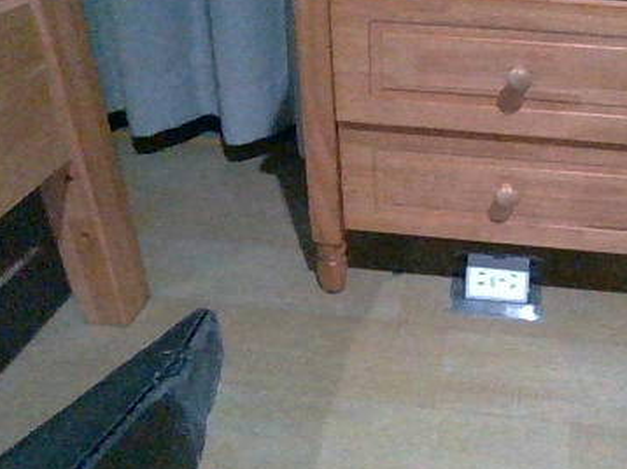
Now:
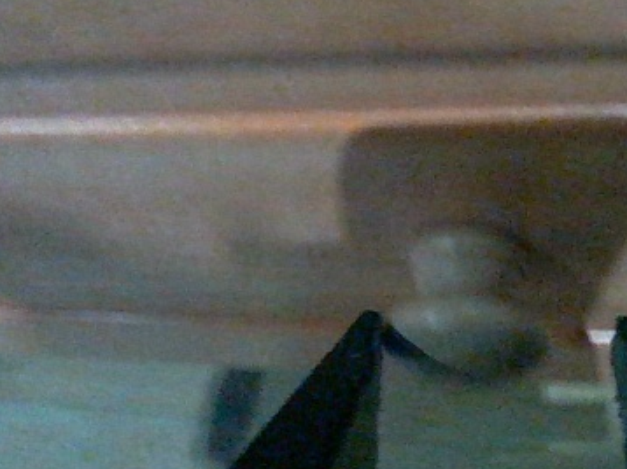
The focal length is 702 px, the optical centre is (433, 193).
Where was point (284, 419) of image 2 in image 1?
on the gripper
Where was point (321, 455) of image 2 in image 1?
on the gripper
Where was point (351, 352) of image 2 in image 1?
on the gripper
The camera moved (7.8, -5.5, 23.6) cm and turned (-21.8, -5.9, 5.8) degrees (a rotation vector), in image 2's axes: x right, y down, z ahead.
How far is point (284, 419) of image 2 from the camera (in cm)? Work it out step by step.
Same point in image 1: it moves with the camera, so can't triangulate
Estimated depth ≈ 7.7 cm
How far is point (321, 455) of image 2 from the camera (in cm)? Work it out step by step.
Same point in image 1: it moves with the camera, so can't triangulate
Estimated depth ≈ 7.3 cm
